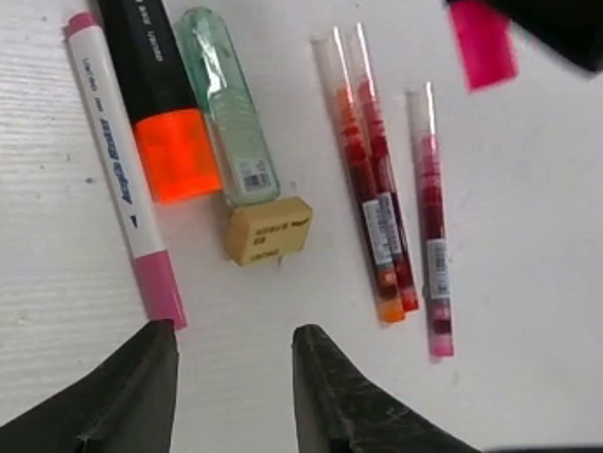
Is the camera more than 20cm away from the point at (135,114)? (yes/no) Yes
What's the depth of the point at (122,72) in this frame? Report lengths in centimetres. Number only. 25.5
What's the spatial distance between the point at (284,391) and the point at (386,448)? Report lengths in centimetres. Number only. 20.9
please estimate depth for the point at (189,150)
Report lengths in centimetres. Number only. 25.7
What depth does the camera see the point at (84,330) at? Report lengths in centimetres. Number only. 23.5
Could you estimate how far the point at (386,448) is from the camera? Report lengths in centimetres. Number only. 7.9
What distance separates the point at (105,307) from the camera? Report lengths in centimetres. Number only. 24.2
